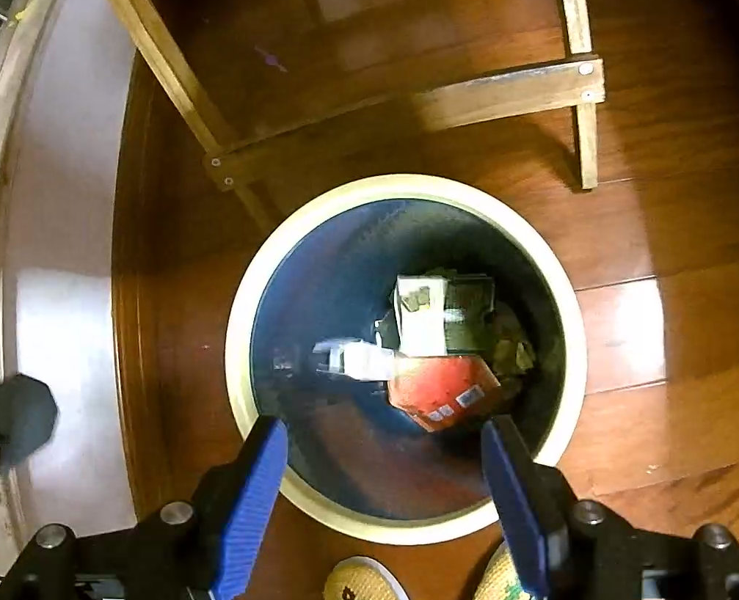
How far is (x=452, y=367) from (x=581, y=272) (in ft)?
0.62

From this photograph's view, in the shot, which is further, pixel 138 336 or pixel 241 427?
pixel 138 336

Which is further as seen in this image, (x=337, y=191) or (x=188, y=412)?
(x=188, y=412)

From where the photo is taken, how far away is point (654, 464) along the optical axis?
42.9 centimetres

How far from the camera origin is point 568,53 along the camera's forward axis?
351mm

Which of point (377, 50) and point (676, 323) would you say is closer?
point (676, 323)

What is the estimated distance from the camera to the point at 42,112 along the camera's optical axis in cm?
48.5

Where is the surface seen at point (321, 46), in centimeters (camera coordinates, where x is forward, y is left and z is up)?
(64.8, 8.1, 40.8)

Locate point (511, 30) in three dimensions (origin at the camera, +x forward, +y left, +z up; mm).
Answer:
(545, -199, 388)

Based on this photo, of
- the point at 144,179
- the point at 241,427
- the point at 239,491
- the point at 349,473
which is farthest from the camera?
the point at 144,179

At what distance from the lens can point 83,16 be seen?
546 mm

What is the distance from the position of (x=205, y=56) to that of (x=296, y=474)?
2.541 ft

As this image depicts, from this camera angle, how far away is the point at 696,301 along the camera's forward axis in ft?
1.41

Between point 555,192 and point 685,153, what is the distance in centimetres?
19.1

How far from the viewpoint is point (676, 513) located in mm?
410

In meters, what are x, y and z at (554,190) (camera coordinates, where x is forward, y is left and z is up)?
(0.502, -0.221, 0.133)

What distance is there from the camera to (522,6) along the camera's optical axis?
1.776ft

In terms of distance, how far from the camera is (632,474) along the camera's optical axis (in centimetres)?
43.7

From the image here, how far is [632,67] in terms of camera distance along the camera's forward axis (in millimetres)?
478

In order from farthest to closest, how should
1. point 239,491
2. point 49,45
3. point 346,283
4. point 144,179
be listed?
point 144,179 > point 49,45 > point 346,283 > point 239,491

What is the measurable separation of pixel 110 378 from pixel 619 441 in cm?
68.6

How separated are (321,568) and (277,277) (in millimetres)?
452

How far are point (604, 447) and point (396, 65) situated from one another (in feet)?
1.91
